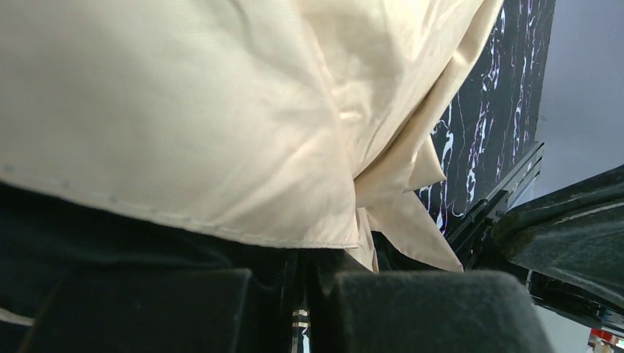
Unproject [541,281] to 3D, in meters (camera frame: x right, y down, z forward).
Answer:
(0.239, 0.104, 0.320)

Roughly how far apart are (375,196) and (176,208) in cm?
9.4

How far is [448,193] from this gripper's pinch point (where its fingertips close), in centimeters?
20.8

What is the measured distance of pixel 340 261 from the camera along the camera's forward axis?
8.8 centimetres

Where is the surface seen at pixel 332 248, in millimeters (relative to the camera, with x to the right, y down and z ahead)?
(8, 22, 101)

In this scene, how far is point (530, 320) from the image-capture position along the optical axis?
31 mm

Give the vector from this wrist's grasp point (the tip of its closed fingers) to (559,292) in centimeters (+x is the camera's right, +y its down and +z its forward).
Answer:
(25.0, 9.3, 15.8)

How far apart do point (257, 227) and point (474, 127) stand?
0.31 metres

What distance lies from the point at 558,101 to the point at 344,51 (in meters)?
0.56

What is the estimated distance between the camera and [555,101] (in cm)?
50.2

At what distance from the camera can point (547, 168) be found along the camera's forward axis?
0.56m

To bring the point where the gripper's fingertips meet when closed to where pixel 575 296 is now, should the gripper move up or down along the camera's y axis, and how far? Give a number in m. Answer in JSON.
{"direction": "down", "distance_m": 0.094}

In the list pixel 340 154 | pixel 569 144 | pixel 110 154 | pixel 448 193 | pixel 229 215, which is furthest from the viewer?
pixel 569 144

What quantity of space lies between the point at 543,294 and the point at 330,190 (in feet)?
1.09

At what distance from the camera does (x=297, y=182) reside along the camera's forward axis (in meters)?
0.09

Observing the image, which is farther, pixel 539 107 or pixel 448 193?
pixel 539 107

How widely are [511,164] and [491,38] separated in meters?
0.21

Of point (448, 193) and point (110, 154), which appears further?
point (448, 193)

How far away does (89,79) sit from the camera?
5.7cm

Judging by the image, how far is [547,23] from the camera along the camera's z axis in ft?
1.48

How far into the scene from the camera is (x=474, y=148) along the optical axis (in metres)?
0.34

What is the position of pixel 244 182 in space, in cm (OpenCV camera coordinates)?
(-1.6, 0.1, 8.1)

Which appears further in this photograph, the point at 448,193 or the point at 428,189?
the point at 448,193

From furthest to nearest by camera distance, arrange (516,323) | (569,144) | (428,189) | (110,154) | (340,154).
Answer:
(569,144)
(428,189)
(340,154)
(110,154)
(516,323)

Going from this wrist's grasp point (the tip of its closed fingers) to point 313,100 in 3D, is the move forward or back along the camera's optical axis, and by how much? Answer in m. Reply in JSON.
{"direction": "back", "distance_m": 0.053}

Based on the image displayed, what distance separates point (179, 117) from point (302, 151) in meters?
0.04

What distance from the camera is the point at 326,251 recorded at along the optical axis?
3.83 inches
